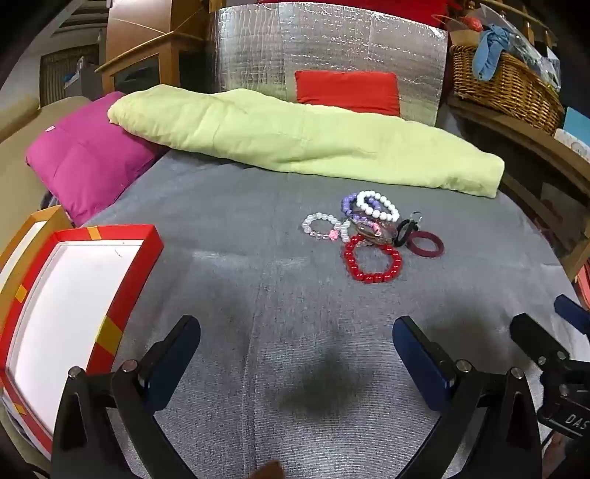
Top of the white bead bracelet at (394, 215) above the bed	1.8 centimeters
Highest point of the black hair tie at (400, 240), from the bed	2.3 centimeters
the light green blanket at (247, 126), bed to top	17.1 centimeters
